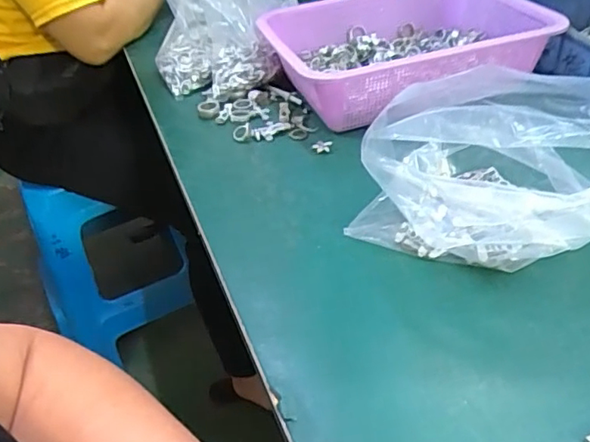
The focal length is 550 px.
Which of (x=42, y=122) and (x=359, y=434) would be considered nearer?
(x=359, y=434)

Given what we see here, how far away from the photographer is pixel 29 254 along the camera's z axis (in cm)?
170.1

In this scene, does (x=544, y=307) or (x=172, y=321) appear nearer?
(x=544, y=307)

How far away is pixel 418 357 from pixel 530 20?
1.477ft

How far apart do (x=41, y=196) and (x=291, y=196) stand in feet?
2.271

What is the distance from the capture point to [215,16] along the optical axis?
0.677 metres

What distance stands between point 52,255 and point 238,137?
25.63 inches

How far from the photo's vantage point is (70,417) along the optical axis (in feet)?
0.874

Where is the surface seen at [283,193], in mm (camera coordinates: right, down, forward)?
(-11, -26, 512)

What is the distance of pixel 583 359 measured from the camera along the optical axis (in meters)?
0.348

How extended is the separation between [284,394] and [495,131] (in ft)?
0.804

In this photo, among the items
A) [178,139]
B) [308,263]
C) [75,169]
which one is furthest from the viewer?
[75,169]

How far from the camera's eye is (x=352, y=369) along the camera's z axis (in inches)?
14.03

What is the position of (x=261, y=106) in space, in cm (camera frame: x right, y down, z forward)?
(-3.9, -13.2, 63.9)

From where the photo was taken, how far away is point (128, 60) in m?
0.796

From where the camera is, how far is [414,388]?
34.1 cm

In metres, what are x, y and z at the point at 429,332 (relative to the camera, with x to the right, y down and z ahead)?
(0.092, 0.076, 0.375)

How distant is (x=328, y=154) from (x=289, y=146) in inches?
1.81

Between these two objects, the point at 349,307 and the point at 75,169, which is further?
the point at 75,169

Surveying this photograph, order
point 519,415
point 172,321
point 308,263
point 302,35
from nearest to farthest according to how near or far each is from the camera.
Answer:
point 519,415 < point 308,263 < point 302,35 < point 172,321

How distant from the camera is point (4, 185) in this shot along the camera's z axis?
186.7 cm

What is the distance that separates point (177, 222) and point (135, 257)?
1.497 feet

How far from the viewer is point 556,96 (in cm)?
36.6
